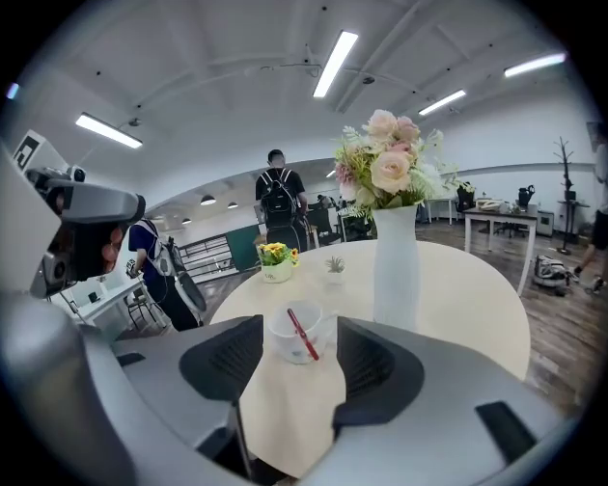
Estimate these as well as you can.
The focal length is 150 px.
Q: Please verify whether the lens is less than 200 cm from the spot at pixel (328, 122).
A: no
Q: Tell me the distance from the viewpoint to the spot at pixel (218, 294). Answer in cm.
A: Roughly 226.4 cm from the viewpoint.
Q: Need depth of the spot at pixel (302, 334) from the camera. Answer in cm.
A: Maybe 19.3 cm.
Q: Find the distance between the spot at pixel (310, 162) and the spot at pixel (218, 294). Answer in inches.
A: My estimate is 127.7 in.
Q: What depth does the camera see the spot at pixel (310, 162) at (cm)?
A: 300.0 cm.
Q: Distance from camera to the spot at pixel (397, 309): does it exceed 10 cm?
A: yes
